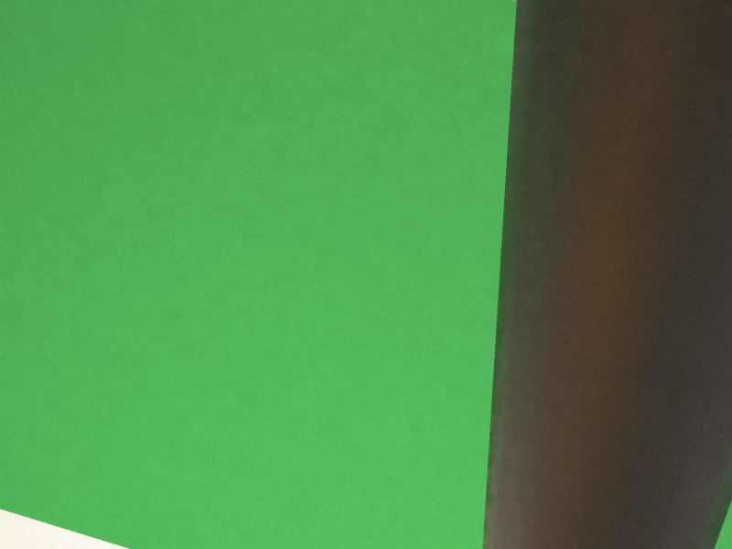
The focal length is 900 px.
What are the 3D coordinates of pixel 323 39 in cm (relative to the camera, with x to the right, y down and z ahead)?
(-12.9, -71.4, 273.6)

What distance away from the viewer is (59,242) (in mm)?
1946

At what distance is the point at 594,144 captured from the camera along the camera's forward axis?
182 mm

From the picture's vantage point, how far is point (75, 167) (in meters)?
2.143

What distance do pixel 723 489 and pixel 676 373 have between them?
0.064 metres

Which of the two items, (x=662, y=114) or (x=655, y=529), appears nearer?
(x=662, y=114)

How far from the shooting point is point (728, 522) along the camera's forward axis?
1607mm

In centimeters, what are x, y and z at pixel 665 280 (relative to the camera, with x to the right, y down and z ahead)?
(6.5, 0.1, 19.4)

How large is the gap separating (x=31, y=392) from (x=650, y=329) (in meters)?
1.604

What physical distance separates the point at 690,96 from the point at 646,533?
0.138 metres

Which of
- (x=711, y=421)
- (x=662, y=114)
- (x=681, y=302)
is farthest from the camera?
(x=711, y=421)

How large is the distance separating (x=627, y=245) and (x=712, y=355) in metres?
0.038

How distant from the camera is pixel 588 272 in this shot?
202mm

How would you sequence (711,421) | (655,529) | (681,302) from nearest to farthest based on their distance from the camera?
(681,302), (711,421), (655,529)

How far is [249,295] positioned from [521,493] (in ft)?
5.412

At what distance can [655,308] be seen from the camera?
200 millimetres

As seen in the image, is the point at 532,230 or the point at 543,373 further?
the point at 543,373

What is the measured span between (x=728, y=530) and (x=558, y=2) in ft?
5.329

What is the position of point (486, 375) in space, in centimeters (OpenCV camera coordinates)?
(24.1, 20.2, 180.0)

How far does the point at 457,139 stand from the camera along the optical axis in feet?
7.924

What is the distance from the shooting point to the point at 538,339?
0.746ft

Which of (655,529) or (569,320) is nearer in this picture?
(569,320)

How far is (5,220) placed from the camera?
1978 mm
